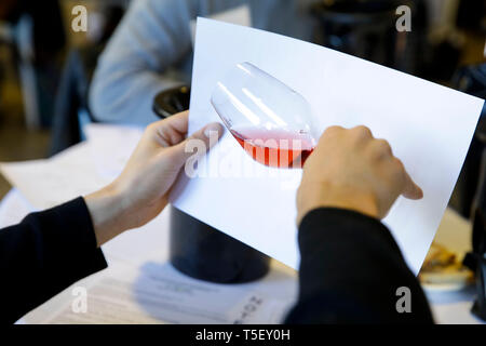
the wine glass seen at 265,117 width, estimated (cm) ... 7
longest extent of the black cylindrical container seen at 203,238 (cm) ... 22
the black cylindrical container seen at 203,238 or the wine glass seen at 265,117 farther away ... black cylindrical container
